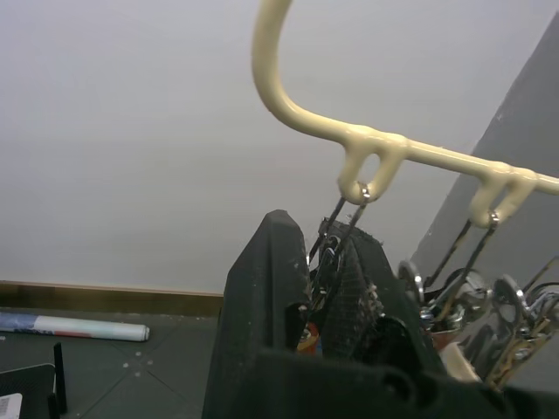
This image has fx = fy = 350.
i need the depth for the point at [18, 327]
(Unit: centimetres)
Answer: 83.4 centimetres.
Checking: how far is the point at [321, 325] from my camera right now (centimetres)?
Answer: 8.4 centimetres.
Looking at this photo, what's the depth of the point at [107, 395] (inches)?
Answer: 30.5 inches.
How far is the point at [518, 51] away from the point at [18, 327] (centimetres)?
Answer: 127.6 centimetres.
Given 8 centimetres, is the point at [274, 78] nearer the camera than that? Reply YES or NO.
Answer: NO.
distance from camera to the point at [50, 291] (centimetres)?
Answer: 84.0 centimetres.
